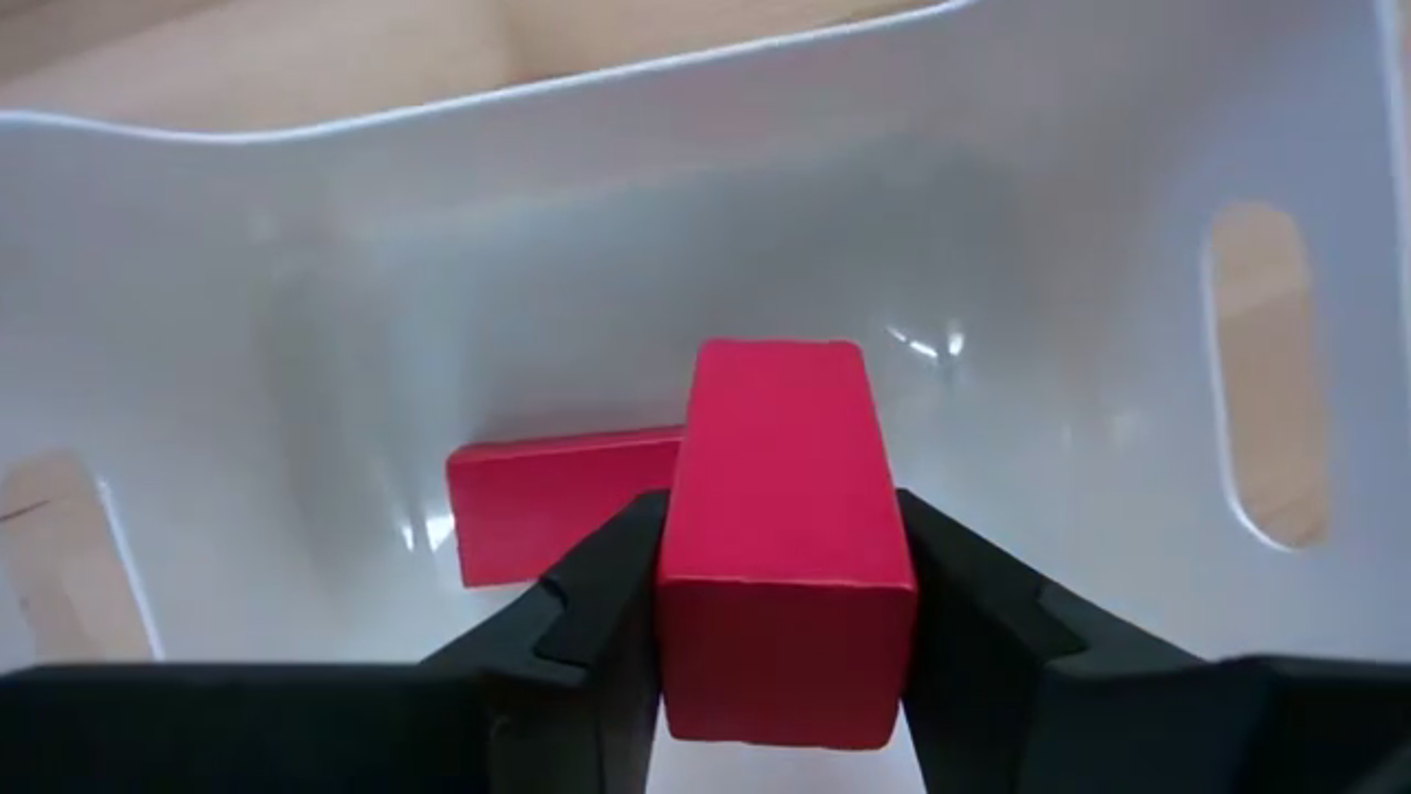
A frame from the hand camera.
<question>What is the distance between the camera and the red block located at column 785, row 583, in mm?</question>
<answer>77 millimetres</answer>
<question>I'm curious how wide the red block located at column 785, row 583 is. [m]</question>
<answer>0.028 metres</answer>
